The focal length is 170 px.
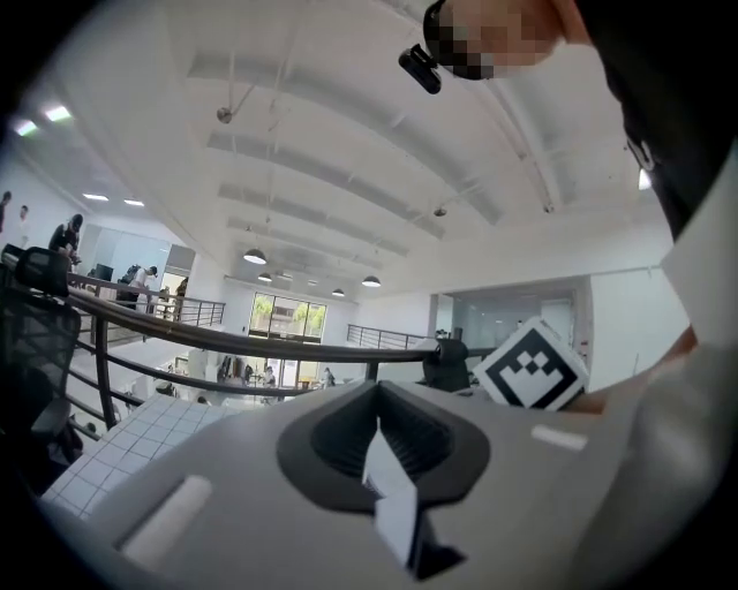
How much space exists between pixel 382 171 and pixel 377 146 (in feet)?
1.740

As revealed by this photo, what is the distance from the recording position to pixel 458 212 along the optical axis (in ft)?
11.177

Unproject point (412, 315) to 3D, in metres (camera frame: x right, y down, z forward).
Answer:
(1.180, 0.612, 5.064)

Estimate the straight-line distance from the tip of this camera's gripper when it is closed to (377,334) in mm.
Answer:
5751

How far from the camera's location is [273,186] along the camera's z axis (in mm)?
3216

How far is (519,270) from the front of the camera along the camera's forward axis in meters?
3.007

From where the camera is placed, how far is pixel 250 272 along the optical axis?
5.556 metres

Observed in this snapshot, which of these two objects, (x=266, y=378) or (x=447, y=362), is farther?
(x=266, y=378)

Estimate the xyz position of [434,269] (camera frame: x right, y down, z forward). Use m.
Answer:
(1.724, -0.721, 4.677)

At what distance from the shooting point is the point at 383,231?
15.587ft

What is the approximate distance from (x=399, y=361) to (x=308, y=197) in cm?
412.6

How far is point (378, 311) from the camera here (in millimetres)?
6034

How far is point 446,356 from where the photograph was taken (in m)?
0.958

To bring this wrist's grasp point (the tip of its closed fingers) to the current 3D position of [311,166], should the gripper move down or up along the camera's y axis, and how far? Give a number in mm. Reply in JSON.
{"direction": "up", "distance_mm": 2447}

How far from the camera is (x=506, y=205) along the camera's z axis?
8.980 feet

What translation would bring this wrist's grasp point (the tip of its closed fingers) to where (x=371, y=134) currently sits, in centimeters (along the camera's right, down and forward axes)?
(-1.8, -217.0, 168.6)

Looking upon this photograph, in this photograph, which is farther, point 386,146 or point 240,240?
point 240,240

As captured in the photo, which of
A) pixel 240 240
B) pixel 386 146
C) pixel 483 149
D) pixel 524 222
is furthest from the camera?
pixel 240 240

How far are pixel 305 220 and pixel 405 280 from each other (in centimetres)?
340.4

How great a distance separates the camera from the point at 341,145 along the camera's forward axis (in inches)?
89.49

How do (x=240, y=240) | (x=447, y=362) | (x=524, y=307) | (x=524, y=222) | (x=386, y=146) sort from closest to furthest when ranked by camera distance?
(x=447, y=362) → (x=386, y=146) → (x=524, y=222) → (x=524, y=307) → (x=240, y=240)

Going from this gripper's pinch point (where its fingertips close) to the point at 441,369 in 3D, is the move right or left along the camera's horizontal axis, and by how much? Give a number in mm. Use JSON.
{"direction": "right", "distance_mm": 399}

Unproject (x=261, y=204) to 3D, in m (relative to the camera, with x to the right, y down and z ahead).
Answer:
(-2.752, -2.234, 3.568)

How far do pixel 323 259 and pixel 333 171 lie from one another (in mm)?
3710

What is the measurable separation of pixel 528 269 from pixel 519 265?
0.689 feet

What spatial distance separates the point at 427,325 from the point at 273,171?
519.1cm

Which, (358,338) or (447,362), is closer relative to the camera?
(447,362)
